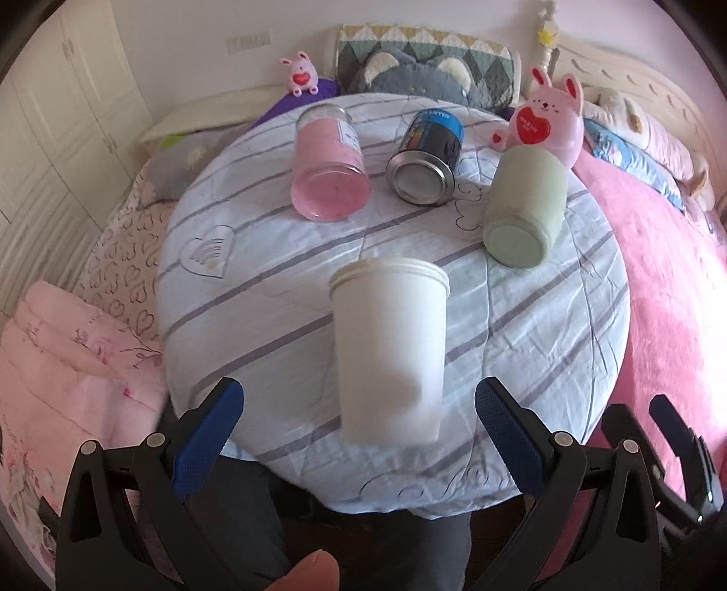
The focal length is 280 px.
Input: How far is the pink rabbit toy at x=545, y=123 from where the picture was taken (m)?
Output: 0.239 m
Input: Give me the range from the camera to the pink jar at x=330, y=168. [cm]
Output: 20.0 cm
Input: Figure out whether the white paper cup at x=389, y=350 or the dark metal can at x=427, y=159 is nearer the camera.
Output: the white paper cup
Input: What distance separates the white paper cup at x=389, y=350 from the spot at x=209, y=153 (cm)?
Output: 107.7 cm
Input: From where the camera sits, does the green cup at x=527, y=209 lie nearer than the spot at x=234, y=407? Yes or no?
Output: no
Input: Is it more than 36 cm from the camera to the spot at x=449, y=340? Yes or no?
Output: no
